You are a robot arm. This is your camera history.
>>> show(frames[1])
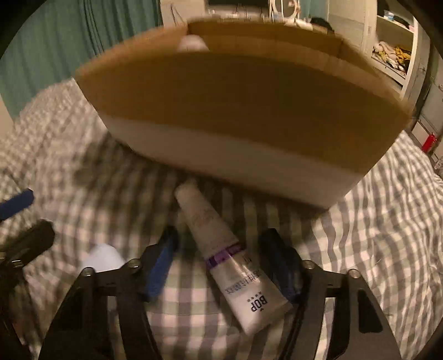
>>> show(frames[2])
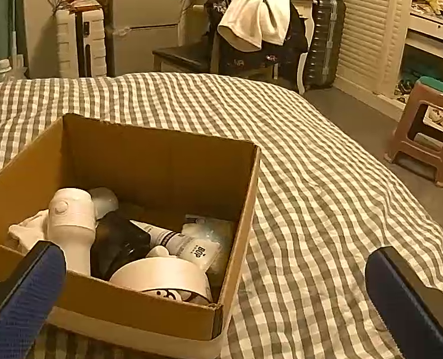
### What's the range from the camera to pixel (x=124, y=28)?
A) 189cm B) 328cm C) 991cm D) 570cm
A

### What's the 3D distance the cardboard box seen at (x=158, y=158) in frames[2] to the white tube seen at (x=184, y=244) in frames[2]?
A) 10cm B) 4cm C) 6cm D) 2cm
A

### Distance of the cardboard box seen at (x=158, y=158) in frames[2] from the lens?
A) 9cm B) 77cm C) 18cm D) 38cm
D

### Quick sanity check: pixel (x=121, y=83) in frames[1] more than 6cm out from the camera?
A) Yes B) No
A

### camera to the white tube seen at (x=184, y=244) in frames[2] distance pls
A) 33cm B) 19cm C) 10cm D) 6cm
A

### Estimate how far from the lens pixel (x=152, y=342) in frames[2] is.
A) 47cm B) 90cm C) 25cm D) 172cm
C

